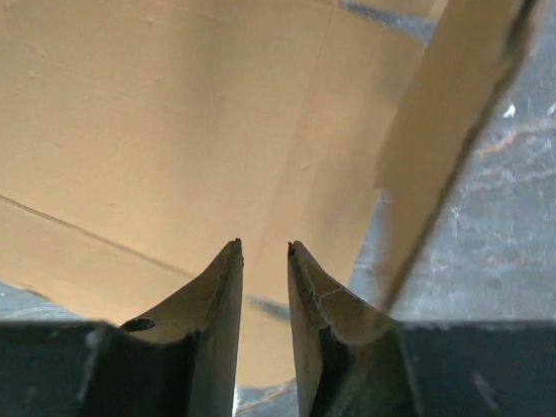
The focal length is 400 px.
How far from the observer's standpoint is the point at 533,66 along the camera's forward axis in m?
0.292

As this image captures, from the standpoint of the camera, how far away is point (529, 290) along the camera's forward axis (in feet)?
1.089

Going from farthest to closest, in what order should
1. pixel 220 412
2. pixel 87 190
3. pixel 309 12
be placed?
pixel 87 190
pixel 309 12
pixel 220 412

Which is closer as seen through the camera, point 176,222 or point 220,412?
point 220,412

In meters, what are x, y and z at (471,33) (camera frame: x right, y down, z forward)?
(0.140, -0.127, 0.285)

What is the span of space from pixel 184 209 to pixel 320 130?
12.1 cm

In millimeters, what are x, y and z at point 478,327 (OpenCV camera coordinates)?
(18, 11, 35)

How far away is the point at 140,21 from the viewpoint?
27.6 centimetres

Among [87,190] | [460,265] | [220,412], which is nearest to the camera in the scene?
[220,412]

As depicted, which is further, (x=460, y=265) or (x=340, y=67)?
(x=460, y=265)

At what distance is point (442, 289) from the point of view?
32.9cm

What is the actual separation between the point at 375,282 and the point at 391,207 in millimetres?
64

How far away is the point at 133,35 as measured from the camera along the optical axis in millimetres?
278

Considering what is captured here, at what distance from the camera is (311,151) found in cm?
30.0

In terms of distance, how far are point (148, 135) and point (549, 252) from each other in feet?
1.096

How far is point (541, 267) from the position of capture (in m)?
0.328

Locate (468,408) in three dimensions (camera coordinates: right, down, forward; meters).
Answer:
(0.015, 0.016, 0.031)

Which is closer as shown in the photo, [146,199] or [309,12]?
[309,12]

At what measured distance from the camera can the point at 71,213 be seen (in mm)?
305

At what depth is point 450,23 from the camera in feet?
0.930

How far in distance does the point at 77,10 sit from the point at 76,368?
1.025ft

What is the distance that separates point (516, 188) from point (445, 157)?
0.210ft

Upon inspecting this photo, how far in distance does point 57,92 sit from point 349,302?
11.25 inches
